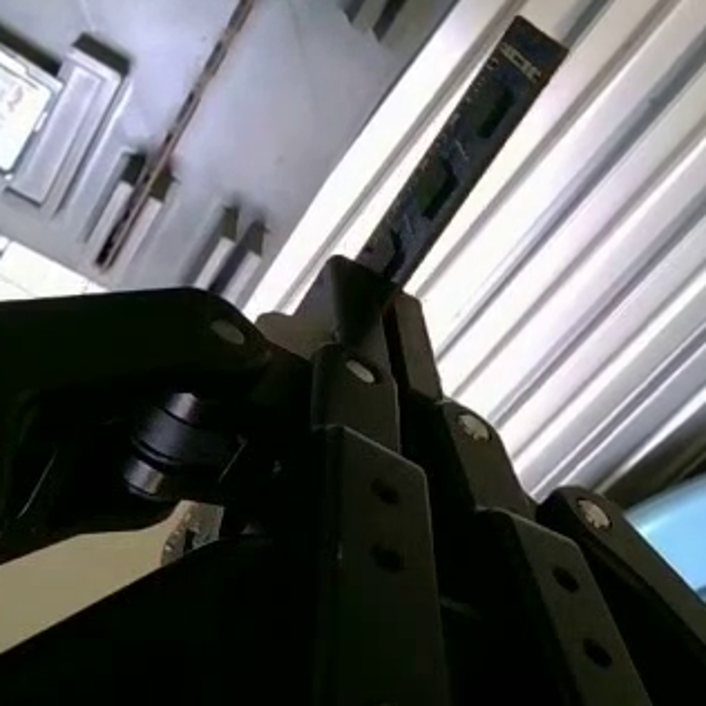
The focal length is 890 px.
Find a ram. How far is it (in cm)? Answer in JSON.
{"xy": [461, 153], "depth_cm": 14.3}
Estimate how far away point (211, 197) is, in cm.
29.9
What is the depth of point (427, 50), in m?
0.281
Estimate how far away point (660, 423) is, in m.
0.356
